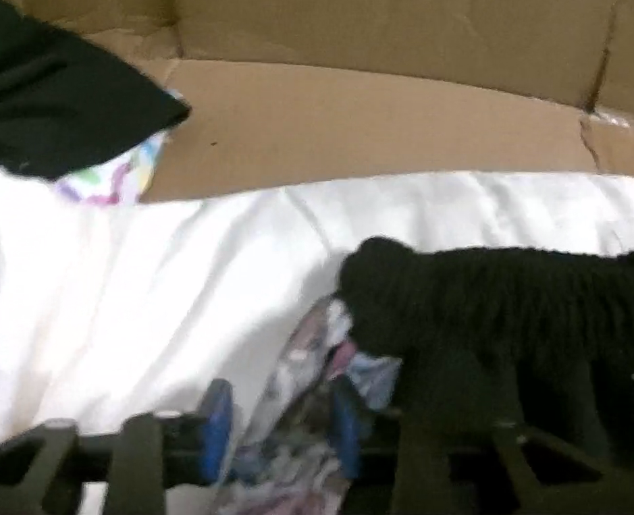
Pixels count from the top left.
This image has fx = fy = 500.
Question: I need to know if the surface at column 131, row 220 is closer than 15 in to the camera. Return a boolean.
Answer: true

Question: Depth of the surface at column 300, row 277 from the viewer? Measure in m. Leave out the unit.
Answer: 0.228

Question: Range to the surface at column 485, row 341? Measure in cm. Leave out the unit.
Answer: 17.6

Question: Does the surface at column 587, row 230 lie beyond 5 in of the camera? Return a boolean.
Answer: true

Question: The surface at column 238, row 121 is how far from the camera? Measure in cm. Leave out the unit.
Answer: 30.8

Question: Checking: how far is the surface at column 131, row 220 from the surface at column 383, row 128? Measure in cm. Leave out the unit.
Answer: 16.7

